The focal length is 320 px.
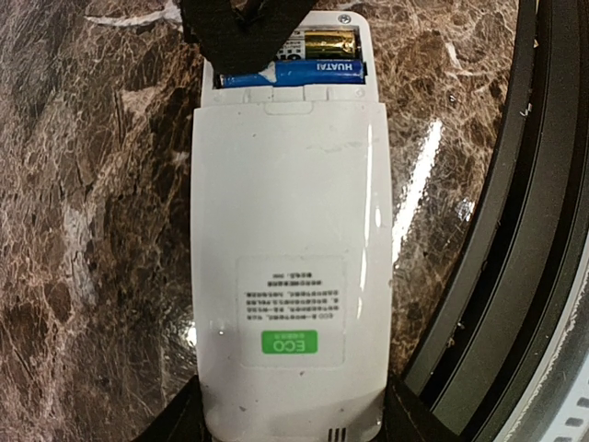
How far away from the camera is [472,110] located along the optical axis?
9.4cm

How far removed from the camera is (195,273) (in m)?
0.082

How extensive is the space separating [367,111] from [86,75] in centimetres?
11.2

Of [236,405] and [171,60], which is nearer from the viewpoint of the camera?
[236,405]

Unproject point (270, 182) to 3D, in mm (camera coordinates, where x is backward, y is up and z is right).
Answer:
(-80, 10, -4)

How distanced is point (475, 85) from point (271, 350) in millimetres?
113

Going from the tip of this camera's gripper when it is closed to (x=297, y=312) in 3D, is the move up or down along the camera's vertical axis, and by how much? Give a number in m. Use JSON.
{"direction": "up", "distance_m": 0.031}

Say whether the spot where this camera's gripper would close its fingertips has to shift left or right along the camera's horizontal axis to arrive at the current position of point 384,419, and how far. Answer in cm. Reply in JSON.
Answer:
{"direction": "right", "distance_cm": 2.7}

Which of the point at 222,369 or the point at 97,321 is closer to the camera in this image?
the point at 222,369

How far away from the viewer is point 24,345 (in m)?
0.103

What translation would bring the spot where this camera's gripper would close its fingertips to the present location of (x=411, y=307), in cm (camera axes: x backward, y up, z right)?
(-0.2, 2.6, 3.8)

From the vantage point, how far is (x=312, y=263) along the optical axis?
0.260 feet

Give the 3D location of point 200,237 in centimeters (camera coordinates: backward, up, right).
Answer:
(-8.2, -0.4, -2.3)

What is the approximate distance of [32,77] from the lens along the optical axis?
10.5 centimetres

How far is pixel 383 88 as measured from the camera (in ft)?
0.316

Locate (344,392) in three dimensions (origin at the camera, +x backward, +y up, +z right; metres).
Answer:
(-0.078, -0.047, 0.016)

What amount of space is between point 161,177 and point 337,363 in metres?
0.080

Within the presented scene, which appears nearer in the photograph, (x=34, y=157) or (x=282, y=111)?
(x=282, y=111)

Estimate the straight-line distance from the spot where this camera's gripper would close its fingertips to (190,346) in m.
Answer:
0.038

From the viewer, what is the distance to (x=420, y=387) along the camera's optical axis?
0.308 ft

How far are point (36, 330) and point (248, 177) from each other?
118 millimetres

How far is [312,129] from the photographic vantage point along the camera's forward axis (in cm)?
8.0

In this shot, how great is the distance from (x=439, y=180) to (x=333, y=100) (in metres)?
0.044

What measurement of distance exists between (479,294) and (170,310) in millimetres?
106

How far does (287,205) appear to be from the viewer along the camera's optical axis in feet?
0.262
